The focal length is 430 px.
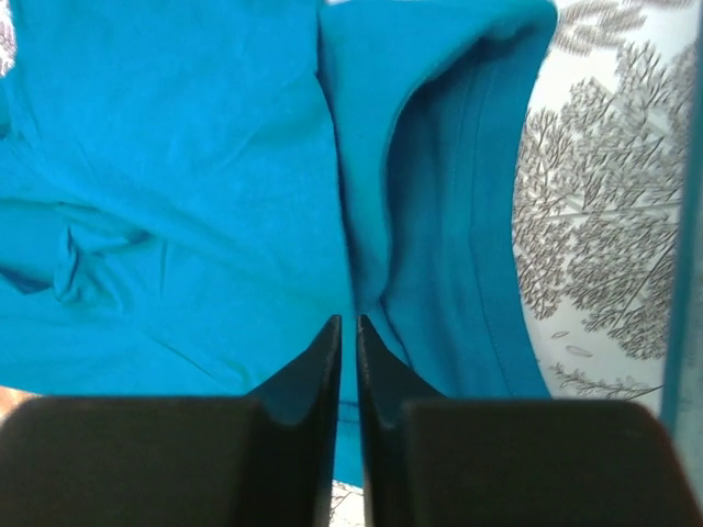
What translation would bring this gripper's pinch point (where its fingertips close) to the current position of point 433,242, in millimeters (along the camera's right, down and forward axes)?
(34, -30, 25)

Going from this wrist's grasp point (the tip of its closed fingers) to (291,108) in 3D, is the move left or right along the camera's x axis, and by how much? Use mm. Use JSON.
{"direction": "left", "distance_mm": 22}

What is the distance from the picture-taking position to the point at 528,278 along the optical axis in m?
0.17

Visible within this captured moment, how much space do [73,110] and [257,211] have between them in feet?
0.37

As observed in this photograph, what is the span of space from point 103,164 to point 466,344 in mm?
191

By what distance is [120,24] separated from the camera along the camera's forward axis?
0.624 feet

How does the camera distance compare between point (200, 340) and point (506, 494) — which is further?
point (200, 340)

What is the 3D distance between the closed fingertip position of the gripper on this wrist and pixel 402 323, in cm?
4.6

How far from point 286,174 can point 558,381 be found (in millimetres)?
139

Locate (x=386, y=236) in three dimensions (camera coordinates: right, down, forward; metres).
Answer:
(0.013, -0.012, 0.170)

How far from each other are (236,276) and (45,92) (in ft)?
0.44

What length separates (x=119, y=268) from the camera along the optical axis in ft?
0.79

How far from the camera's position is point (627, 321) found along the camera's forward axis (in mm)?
157

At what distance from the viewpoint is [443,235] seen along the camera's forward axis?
0.17 meters

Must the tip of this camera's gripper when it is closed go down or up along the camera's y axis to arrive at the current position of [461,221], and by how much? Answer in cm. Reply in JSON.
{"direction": "up", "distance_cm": 3.7}

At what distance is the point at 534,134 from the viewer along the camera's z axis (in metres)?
0.15

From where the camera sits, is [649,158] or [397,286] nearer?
[649,158]

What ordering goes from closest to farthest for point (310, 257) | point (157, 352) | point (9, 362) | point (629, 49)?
point (629, 49), point (310, 257), point (157, 352), point (9, 362)

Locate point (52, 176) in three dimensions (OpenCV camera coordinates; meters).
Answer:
(-0.155, -0.048, 0.221)

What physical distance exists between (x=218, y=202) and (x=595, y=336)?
0.538ft

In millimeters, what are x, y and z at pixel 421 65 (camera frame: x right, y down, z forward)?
(23, -67, 142)

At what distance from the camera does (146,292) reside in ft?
0.78

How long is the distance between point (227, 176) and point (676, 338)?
184 mm

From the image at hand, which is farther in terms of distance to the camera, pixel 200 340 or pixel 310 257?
pixel 200 340

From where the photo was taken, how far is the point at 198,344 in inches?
9.33

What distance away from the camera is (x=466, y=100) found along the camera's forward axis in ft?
0.50

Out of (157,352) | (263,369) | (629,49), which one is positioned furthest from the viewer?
(157,352)
